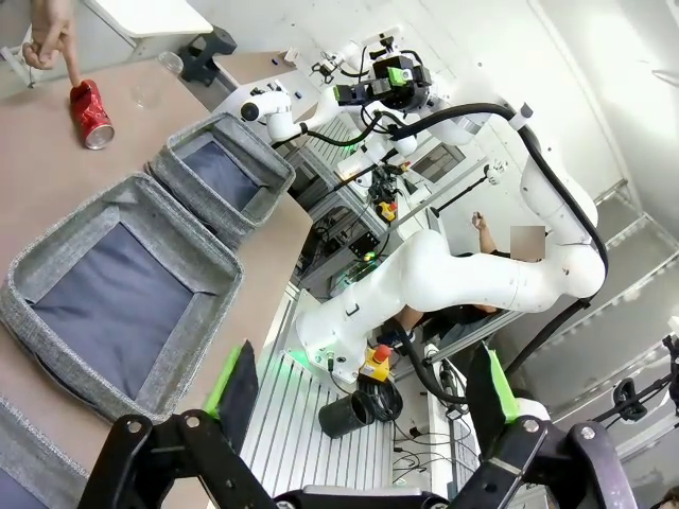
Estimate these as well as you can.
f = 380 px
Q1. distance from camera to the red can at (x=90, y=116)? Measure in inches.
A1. 18.9 in

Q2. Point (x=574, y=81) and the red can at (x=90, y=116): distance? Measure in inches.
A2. 145.7 in

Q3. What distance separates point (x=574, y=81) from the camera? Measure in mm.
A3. 2817 mm

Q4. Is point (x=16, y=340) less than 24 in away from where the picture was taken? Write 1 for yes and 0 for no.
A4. 1

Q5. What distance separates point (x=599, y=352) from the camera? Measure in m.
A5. 2.425 m

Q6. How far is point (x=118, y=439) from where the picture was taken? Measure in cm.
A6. 8.3 cm

